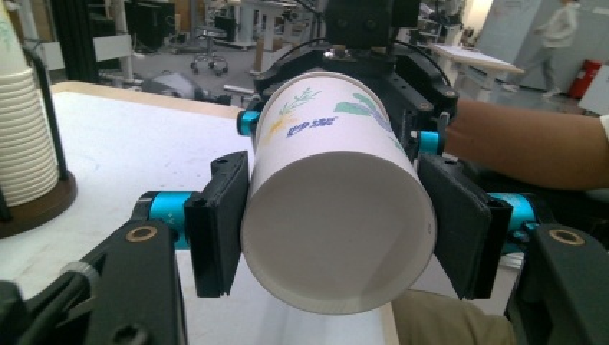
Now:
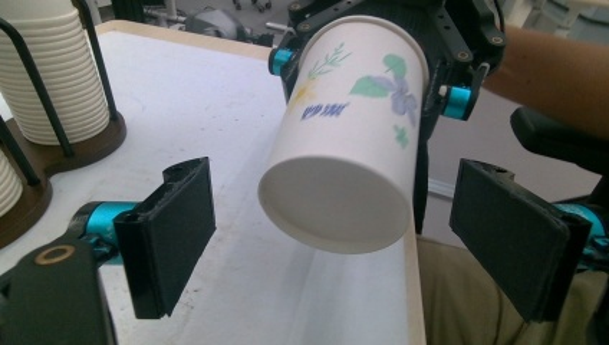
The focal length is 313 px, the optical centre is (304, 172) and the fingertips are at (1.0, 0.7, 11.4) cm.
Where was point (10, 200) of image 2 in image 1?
out of view
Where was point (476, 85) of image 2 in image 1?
[441, 130]
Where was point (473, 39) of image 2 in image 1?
[428, 95]
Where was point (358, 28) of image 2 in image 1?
[321, 78]
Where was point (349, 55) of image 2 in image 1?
[320, 92]
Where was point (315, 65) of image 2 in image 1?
[285, 105]
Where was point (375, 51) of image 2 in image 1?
[343, 90]
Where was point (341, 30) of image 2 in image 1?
[304, 82]
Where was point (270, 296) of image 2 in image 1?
out of view
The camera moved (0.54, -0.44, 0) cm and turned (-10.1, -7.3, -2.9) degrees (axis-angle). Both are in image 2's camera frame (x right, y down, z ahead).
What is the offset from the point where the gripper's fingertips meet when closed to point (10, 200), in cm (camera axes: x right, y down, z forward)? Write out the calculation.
Match in image 1: out of view, so can't triangulate
Estimated depth ≈ 22.7 cm
Right of the camera ≈ -21.6 cm
Down from the camera ≈ 2.1 cm
From the fingertips = (right, down, depth) − fingertips = (-21.6, 2.1, 22.7) − (1.0, 0.7, 11.4) = (-22.6, 1.4, 11.3) cm
Is that point where the fingertips would close? no
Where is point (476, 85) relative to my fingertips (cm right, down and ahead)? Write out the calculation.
Match in image 1: (441, 130)
Lens distortion: too large to triangulate
Estimated depth ≈ 15.4 cm
Right of the camera = (x − centre x) × depth ÷ focal length = (476 − 304) × 15.4 ÷ 313 = 8.5 cm
Down from the camera = (y − centre y) × depth ÷ focal length = (85 − 172) × 15.4 ÷ 313 = -4.3 cm
From the fingertips = (right, down, depth) − fingertips = (8.5, -4.3, 15.4) − (1.0, 0.7, 11.4) = (7.5, -5.0, 4.0) cm
Is that point where the fingertips would close? no
